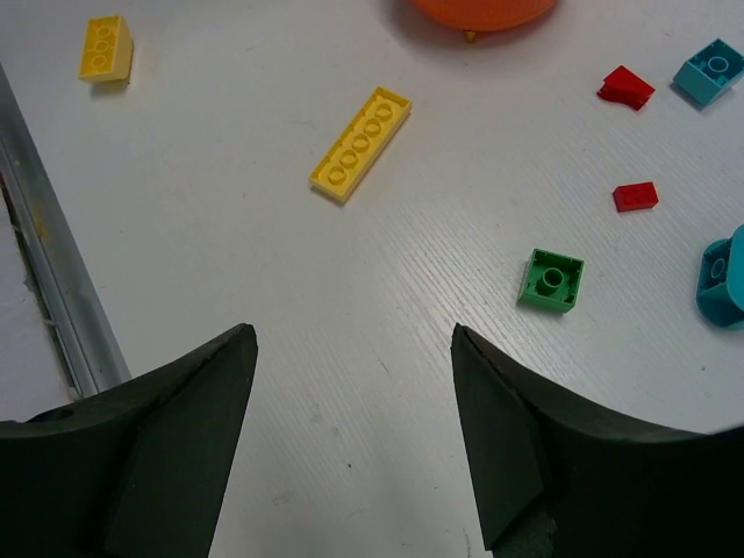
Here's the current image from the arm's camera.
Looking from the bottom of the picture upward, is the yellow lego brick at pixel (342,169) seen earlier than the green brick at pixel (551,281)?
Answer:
No.
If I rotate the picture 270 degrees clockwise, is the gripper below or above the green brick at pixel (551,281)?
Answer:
Below.
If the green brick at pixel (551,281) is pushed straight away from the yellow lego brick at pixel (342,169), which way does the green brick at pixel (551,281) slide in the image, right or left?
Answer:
Right.
